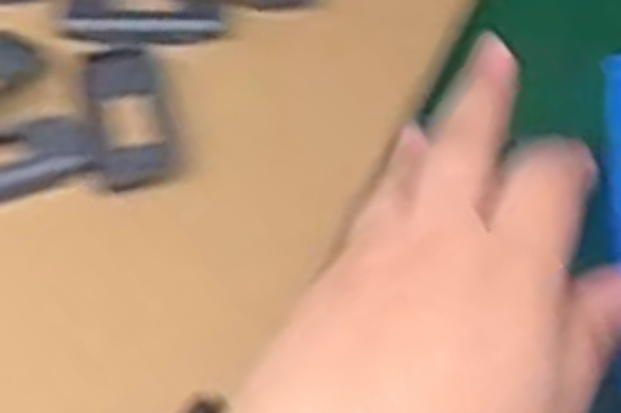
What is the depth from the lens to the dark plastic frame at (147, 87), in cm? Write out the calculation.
Opposite edges: (113, 49), (143, 187)
Real span across the view ≈ 6.1 cm
Span in the image = sqrt((143 - 113)^2 + (187 - 49)^2) = 141 px
Focal length ≈ 1360 px
Depth = focal length * real span / span in the image = 1360 * 6.1 / 141 = 58.8 cm
